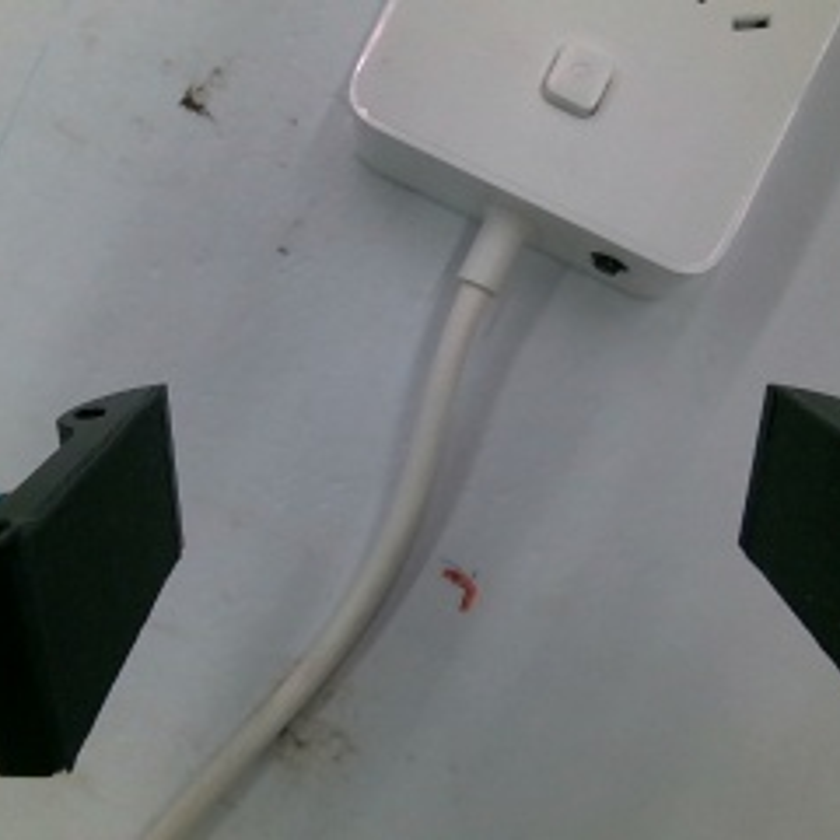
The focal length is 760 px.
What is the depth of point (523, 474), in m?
0.187
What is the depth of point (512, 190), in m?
0.156
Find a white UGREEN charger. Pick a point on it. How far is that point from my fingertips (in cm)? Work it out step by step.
Where the fingertips would meet: at (460, 470), depth ≈ 11.4 cm
White UGREEN charger: at (589, 113), depth ≈ 15.5 cm
Forward = object depth − fingertip depth = 15.5 − 11.4 = 4.1 cm
Right of the fingertips ≈ 3.0 cm
Down from the fingertips ≈ -7.0 cm
Total distance = √(forward² + right² + down²) = √(4.1² + 3.0² + (-7.0)²) = 8.6 cm
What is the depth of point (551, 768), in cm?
18.7
